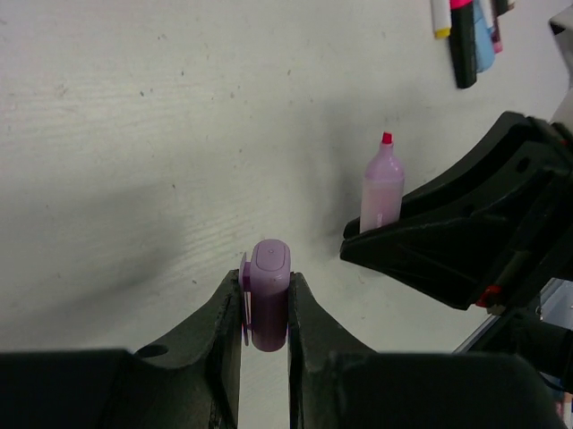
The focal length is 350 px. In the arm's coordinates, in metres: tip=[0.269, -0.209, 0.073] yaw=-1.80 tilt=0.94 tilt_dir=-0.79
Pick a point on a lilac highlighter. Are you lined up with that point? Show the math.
Lilac highlighter: at (263, 276)
Where the gripper would land if lowered straight down: (211, 251)
Offset right in the image ≈ -0.020 m, ignoring height (the point only appears right of the landing spot because of the viewpoint)
Offset up in the image ≈ 0.008 m, ignoring height (the point only appears below the landing spot because of the viewpoint)
Image right, in the arm's axes = (cos(yaw), sin(yaw)) = (cos(-1.80), sin(-1.80)) = (-0.227, -0.974)
Image up, in the arm's axes = (-sin(yaw), cos(yaw)) = (0.974, -0.227)
Move = offset right * image right + offset up * image up = -0.020 * (-0.227, -0.974) + 0.008 * (0.974, -0.227) = (0.012, 0.018) m
Target = tip + move = (0.269, -0.209) + (0.012, 0.018) = (0.281, -0.191) m
Length of the move = sqrt(0.012^2 + 0.018^2) = 0.022 m
Lined up (within 0.02 m)? 0.022 >= 0.02, so no
